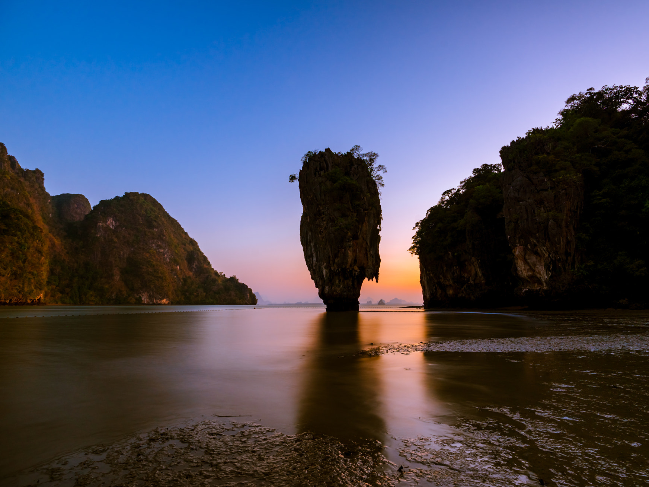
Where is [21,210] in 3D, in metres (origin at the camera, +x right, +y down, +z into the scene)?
(-60.14, -6.65, 70.07)

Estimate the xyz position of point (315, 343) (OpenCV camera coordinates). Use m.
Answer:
(-0.24, 3.04, 10.16)

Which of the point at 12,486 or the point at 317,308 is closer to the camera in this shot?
the point at 12,486

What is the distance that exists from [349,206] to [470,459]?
118 ft

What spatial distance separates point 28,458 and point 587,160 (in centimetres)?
3522

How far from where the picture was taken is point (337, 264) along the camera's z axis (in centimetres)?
3728

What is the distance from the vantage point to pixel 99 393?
4.48 meters

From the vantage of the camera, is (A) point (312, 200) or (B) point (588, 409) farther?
(A) point (312, 200)

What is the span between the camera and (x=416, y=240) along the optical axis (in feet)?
151

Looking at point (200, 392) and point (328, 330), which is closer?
point (200, 392)

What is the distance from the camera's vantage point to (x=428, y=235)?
42.8 m

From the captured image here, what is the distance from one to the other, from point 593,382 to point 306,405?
387 cm

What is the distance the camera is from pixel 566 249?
2532 cm

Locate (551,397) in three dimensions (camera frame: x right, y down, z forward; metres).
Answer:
(2.65, 1.78, 3.71)

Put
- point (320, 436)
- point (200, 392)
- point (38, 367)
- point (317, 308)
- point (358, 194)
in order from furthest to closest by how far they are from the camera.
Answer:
point (317, 308) → point (358, 194) → point (38, 367) → point (200, 392) → point (320, 436)

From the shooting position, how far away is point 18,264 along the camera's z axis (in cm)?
6366

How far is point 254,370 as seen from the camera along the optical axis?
6.09 m

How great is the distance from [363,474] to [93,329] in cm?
1619

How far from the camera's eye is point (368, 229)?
39745 mm

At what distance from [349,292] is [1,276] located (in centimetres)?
6100

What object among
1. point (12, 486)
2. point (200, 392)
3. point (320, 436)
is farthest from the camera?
point (200, 392)

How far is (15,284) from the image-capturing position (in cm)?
6256

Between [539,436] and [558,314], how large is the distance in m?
23.9
